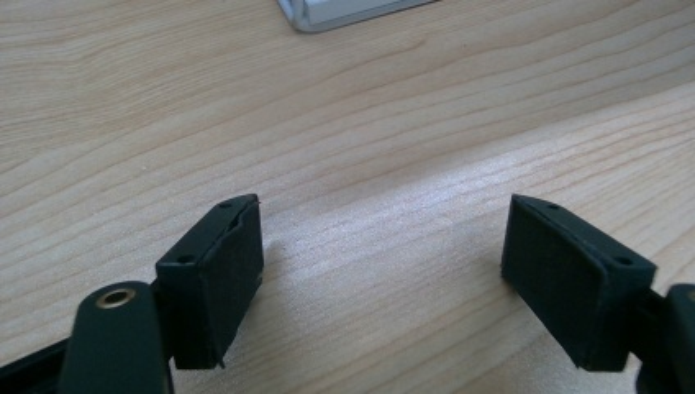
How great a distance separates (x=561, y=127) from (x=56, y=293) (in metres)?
0.175

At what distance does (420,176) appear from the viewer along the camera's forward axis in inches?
4.78

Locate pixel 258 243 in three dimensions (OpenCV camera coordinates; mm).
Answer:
(-23, 12, 90)

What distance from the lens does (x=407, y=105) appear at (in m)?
0.137

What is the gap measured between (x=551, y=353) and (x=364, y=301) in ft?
0.169

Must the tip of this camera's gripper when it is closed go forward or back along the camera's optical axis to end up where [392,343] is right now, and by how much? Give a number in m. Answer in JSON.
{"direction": "back", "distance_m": 0.018}

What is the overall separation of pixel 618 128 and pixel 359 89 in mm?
98

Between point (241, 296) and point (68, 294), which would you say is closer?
point (241, 296)

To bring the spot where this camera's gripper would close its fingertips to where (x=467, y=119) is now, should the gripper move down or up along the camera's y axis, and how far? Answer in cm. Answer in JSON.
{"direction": "up", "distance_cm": 3.7}

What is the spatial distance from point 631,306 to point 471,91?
10.0cm

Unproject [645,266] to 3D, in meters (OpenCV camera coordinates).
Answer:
(0.051, 0.012, 0.060)

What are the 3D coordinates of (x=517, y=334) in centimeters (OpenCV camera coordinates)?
(4.6, 3.7, 9.7)

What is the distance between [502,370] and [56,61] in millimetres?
202

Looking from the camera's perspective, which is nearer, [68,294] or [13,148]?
[68,294]

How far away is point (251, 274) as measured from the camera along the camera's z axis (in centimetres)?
8.4

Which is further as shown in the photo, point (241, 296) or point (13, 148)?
point (13, 148)

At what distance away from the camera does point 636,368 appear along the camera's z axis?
0.081 m

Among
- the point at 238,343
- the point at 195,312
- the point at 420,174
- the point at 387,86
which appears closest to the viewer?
the point at 195,312

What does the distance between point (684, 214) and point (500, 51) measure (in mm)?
89

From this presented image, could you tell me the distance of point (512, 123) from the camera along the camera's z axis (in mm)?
132

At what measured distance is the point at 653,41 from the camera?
0.154m

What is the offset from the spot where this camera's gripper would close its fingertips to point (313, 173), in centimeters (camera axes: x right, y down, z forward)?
(-2.1, -1.6, 0.9)

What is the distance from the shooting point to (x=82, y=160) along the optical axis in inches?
4.94

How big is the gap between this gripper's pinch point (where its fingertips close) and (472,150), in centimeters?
4.4

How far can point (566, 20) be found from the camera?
162mm

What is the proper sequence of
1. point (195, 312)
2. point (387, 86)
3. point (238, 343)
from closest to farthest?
point (195, 312) < point (238, 343) < point (387, 86)

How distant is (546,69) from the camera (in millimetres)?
146
